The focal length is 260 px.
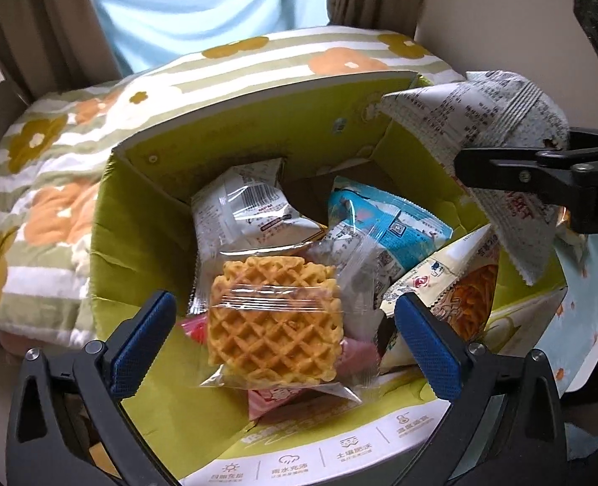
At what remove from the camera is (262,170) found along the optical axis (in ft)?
0.74

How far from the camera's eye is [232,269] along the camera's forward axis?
162mm

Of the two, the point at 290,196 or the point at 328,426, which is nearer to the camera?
the point at 328,426

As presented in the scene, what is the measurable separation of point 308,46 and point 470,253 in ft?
3.31

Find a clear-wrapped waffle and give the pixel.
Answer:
[274,324]

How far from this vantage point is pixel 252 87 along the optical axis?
0.70 metres

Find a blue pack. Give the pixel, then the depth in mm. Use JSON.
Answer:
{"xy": [387, 227], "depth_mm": 196}

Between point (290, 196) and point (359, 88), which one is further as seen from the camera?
point (290, 196)

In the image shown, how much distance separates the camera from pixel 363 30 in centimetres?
89.1

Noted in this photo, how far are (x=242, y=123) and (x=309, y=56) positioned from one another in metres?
0.83

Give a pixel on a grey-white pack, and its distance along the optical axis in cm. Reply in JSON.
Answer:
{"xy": [245, 210], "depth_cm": 19.4}

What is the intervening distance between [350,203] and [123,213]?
0.19 metres

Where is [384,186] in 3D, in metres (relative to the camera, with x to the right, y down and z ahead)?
(0.106, -0.068, 0.299)

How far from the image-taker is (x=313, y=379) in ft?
0.43

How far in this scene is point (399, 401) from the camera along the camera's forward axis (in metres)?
0.15

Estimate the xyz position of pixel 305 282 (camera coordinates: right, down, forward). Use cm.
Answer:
(0.4, 2.4, 15.8)

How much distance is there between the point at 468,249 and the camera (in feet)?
0.51

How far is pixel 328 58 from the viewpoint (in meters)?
0.77

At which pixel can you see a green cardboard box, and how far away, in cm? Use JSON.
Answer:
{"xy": [135, 231], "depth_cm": 18.3}

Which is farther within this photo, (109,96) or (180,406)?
(109,96)

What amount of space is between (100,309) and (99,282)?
0.76 inches
